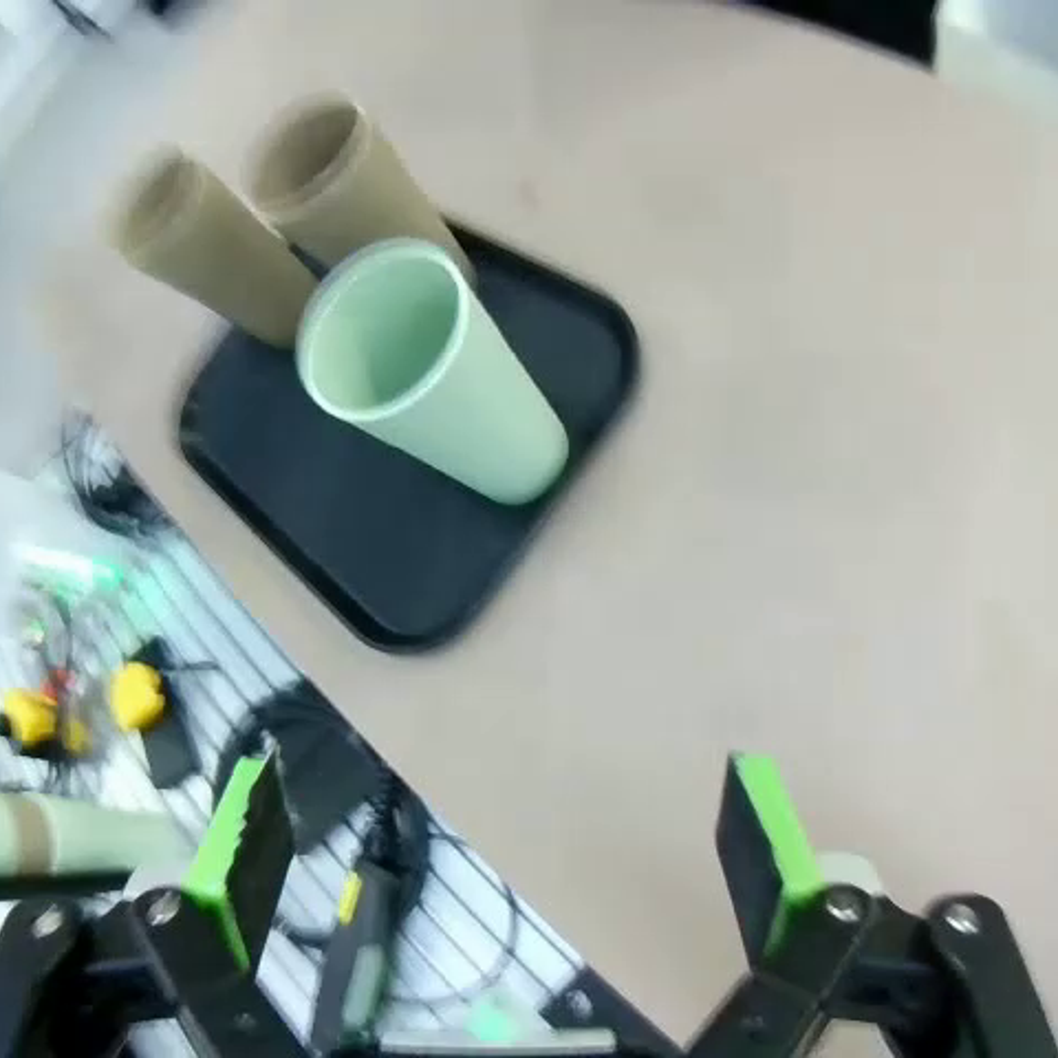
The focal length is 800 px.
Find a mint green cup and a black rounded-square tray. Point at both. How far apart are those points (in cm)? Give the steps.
Mint green cup: pixel (404, 358), depth ~ 41.9 cm
Black rounded-square tray: pixel (404, 549), depth ~ 50.8 cm
Offset across the image ~ 10.3 cm
Depth offset = 50.8 - 41.9 = 8.9 cm
Distance = sqrt(offset across the image**2 + depth offset**2) = sqrt(10.3**2 + 8.9**2) = 13.6 cm
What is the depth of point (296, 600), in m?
0.539
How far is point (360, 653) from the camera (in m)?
0.508
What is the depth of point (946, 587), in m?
0.368
